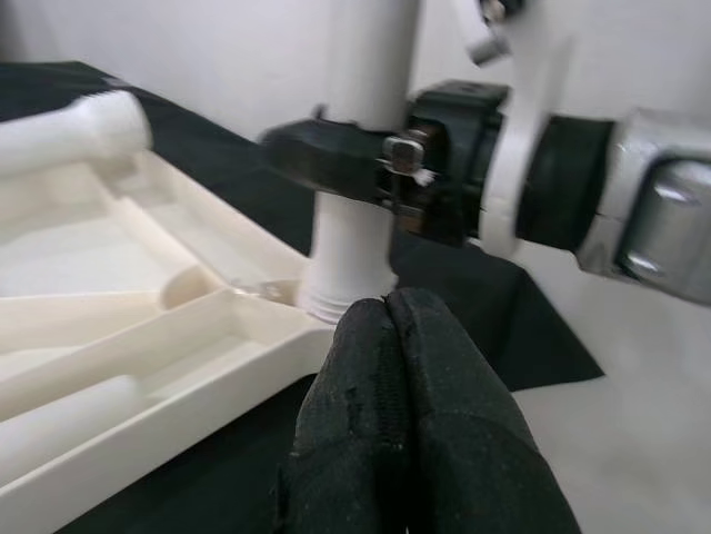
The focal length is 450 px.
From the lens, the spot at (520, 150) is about 15.2 cm away.
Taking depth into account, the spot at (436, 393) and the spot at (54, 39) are 105.3 cm apart.
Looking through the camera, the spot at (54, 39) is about 83.1 cm away.
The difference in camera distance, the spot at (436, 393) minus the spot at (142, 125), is -31.9 cm.
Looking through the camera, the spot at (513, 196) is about 15.5 cm away.
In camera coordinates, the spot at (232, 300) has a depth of 25.1 cm.
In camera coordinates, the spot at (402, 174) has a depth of 16.7 cm.
